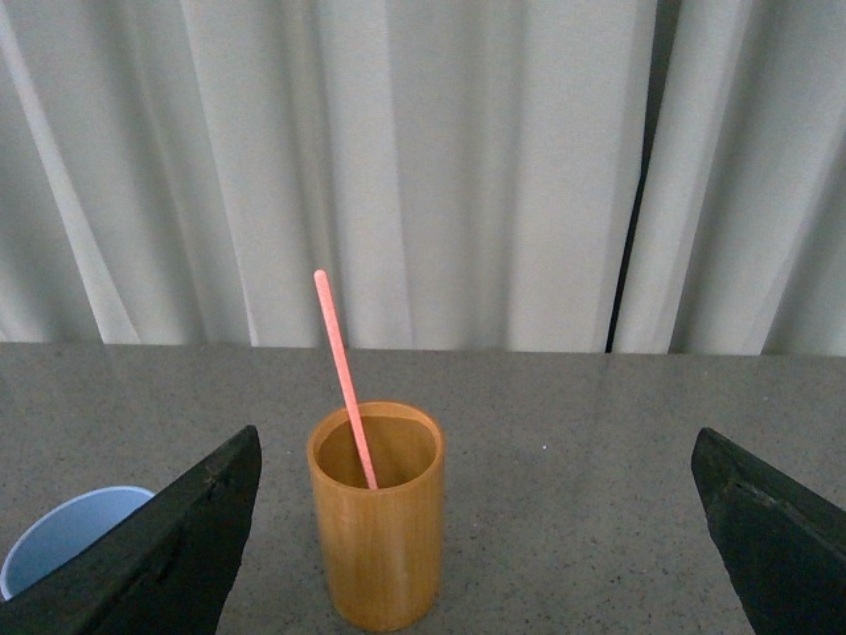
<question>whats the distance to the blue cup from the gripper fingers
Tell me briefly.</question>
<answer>306 mm from the fingertips.</answer>
